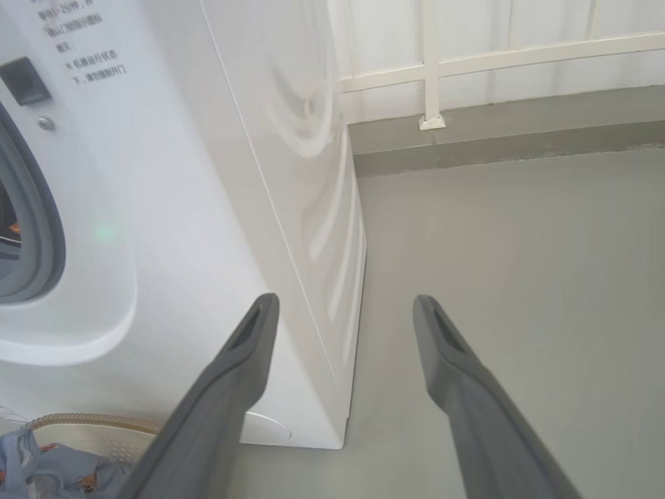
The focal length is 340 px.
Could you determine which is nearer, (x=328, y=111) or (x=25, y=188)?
(x=25, y=188)

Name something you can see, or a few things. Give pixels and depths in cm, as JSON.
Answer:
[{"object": "washing machine", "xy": [190, 228], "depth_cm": 21.0}]

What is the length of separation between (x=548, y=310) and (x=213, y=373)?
2.008 feet

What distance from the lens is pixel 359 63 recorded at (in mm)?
1022

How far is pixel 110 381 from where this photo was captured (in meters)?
0.361

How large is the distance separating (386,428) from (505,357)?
20.9 centimetres

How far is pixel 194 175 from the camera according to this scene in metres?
0.187

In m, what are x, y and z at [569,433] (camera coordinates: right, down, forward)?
(0.294, 0.228, 0.391)

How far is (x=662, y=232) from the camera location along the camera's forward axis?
2.045ft

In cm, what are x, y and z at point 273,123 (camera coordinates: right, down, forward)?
(-4.5, -9.8, 27.3)

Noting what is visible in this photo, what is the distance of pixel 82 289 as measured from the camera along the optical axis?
29.8cm

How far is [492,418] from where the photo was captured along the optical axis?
6.3 cm

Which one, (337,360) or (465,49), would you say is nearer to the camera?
(337,360)

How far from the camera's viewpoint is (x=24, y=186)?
231 mm

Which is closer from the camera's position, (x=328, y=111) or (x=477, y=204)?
(x=328, y=111)

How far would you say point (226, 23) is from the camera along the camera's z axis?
0.209 m

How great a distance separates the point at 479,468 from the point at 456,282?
619mm

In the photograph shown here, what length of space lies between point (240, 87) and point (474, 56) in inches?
37.58
